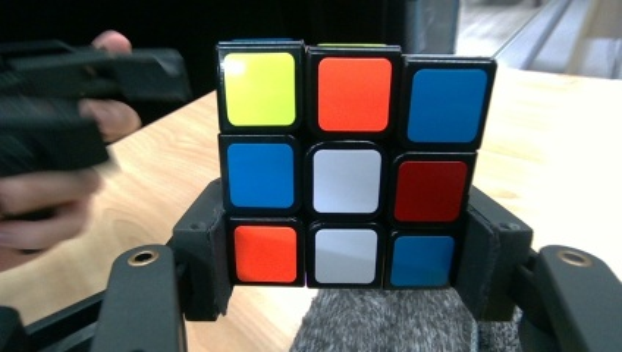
Query: Guess how far the surface at (336, 144) is from the lens. [cm] Leave out the unit.
Result: 7.3
Query: Give me the depth of the surface at (294, 91). [cm] Leave out the unit.
Result: 7.0
Query: Give the depth of the surface at (468, 121) relative to the camera. [cm] Leave out the unit.
Result: 7.2
Query: Depth of the surface at (214, 125) from the viewer? [cm] Leave out the unit.
Result: 44.6
Query: Taking depth into account, what's the distance between the surface at (389, 192) and the surface at (468, 121)? [cm] Leave out the unit.
Result: 2.4
Query: Looking at this photo, what's the depth of the surface at (157, 264)? [cm] Leave out the unit.
Result: 6.4
Query: I need to know which is nearer the camera, the surface at (389, 192) or the surface at (569, 28).
Result: surface at (389, 192)
Query: Work out how far the surface at (214, 125) is from the surface at (294, 91). [cm] Leave out the unit.
Result: 40.1
